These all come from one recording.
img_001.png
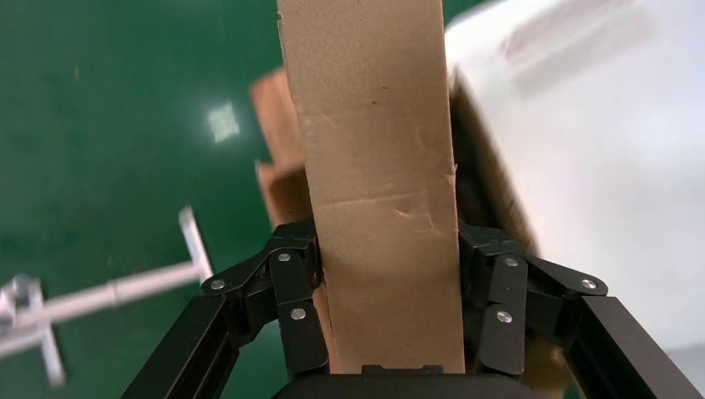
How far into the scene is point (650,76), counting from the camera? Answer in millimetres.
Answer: 486
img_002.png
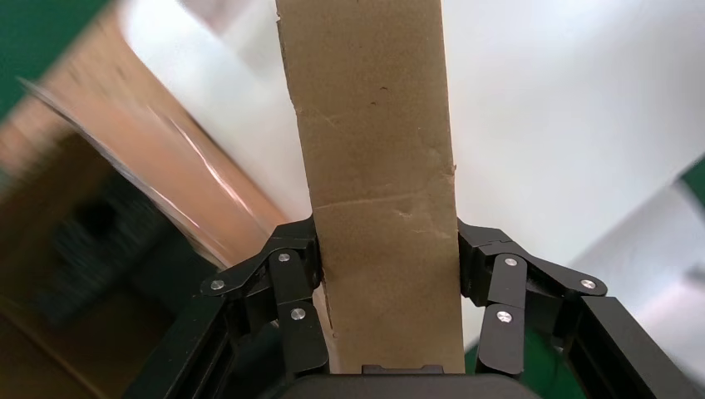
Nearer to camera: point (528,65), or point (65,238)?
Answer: point (528,65)
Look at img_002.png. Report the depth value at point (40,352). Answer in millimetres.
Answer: 454
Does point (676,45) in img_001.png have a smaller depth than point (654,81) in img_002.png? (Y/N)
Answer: N
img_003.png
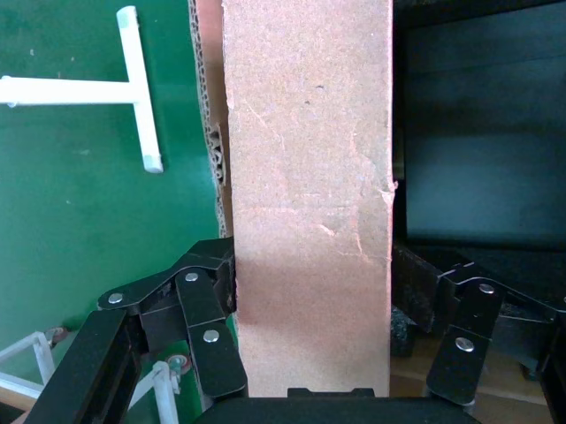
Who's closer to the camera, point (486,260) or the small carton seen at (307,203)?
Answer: small carton seen at (307,203)
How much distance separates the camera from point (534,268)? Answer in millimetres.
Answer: 329
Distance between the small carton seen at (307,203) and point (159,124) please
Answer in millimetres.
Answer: 1212
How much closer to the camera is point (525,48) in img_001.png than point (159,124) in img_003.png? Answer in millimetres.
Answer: 720
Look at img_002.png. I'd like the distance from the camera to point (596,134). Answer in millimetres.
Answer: 408
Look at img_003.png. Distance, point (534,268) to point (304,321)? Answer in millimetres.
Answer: 283
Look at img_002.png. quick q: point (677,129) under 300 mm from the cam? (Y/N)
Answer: N
